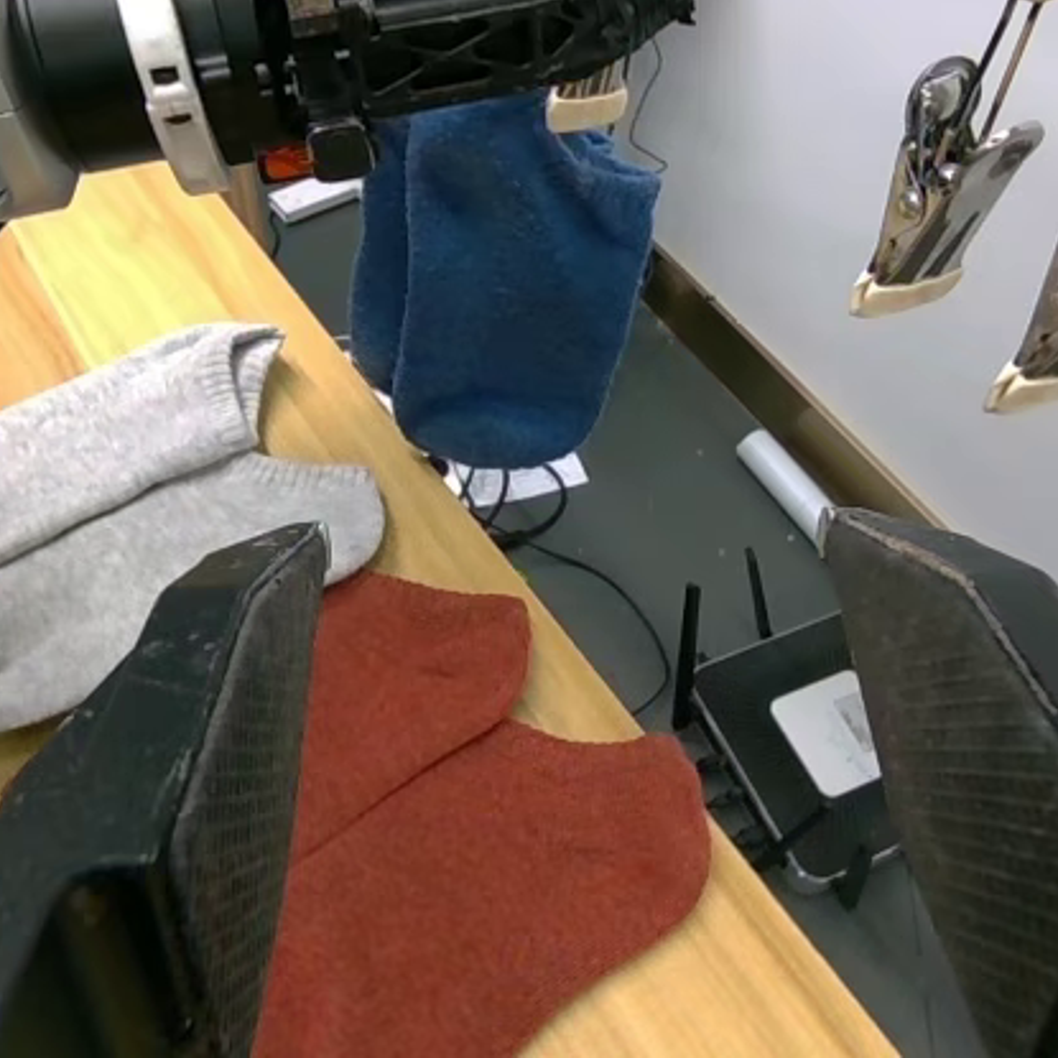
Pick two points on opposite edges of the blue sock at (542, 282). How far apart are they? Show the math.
Real span ≈ 8.6 cm
Opposite edges: (407, 274), (639, 288)
Span in pixels = √((639 − 407)² + (288 − 274)²) = 232 px
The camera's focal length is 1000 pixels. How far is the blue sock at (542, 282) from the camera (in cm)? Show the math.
Distance from the camera = focal length × real span ÷ span in pixels = 1000 × 8.6 ÷ 232 = 37.1 cm
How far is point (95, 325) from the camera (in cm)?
45.4
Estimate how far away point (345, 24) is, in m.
0.195
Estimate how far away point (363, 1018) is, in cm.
26.6
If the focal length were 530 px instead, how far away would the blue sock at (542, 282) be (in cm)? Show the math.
Distance from the camera = focal length × real span ÷ span in pixels = 530 × 8.6 ÷ 232 = 19.6 cm
